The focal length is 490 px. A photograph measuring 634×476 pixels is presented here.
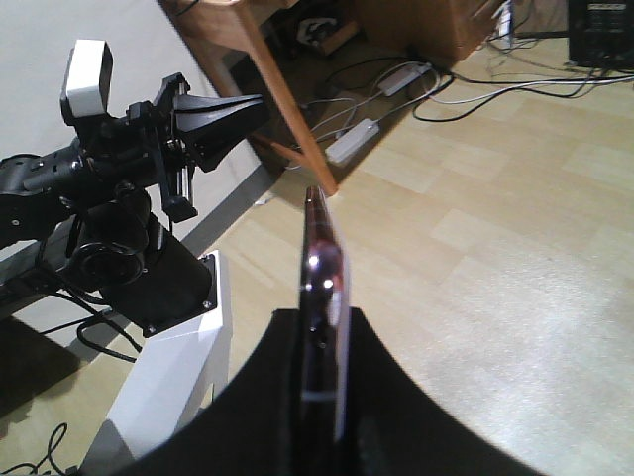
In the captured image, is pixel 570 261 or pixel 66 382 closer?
pixel 570 261

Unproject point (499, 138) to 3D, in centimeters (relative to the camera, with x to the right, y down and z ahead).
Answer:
(58.3, -27.4, 156.8)

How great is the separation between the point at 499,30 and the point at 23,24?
1555mm

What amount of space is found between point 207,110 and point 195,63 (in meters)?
1.182

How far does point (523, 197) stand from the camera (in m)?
1.393

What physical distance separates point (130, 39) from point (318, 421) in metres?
1.462

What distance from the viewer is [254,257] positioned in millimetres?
1656

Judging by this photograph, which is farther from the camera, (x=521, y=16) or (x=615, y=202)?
(x=521, y=16)

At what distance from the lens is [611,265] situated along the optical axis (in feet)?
3.858

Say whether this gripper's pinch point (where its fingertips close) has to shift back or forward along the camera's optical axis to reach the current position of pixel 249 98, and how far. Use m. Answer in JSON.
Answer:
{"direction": "forward", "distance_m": 0.283}

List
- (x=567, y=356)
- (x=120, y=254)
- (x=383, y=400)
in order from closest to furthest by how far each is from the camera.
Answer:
1. (x=383, y=400)
2. (x=120, y=254)
3. (x=567, y=356)

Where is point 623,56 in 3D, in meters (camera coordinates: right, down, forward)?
(0.939, -0.516, 1.503)

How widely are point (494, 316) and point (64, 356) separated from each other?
1.424m

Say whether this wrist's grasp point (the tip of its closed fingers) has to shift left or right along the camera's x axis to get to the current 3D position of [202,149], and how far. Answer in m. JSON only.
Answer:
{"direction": "left", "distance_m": 0.097}

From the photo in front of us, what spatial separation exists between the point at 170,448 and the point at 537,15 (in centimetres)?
201.4

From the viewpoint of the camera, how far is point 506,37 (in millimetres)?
1840

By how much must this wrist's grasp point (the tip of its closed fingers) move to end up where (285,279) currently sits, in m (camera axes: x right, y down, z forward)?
(-0.101, 0.146, 1.418)

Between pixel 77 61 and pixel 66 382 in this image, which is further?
pixel 66 382

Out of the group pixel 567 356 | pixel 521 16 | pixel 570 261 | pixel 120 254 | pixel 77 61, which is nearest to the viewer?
pixel 77 61

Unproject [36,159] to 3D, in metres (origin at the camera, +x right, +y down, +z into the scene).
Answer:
(-0.243, -0.056, 0.422)

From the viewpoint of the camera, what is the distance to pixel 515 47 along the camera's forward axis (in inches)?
71.57

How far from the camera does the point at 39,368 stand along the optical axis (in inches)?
67.45

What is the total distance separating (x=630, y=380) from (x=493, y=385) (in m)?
0.269

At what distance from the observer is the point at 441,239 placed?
55.47 inches

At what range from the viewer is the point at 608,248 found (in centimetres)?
120.7

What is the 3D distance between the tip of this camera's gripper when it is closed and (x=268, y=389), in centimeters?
4.2

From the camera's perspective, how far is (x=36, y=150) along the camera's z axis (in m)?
1.292
